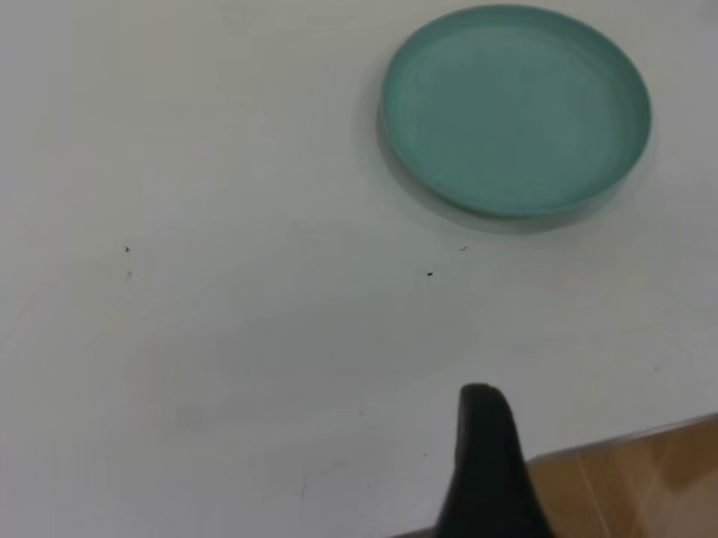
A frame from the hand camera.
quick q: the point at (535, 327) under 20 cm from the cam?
no
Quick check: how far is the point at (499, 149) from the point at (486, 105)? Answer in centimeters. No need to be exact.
About 4 cm.
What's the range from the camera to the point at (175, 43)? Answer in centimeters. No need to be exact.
56 cm, roughly.
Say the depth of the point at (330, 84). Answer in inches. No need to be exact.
It's roughly 21 in from the lens.
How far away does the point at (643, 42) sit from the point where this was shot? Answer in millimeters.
Close to 558 mm.
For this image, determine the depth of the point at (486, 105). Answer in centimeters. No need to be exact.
53 cm.
